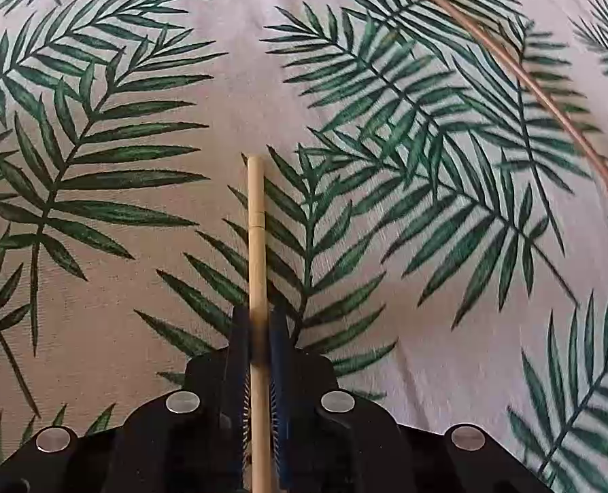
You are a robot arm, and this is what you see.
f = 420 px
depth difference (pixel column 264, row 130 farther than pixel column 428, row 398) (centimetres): 3
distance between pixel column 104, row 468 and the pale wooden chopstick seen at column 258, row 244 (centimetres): 9
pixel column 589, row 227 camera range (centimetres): 16
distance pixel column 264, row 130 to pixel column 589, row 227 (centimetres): 15
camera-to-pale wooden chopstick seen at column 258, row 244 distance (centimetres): 14
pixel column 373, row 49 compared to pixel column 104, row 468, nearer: pixel column 104, row 468
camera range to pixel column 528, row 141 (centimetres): 17
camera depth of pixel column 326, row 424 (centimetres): 8
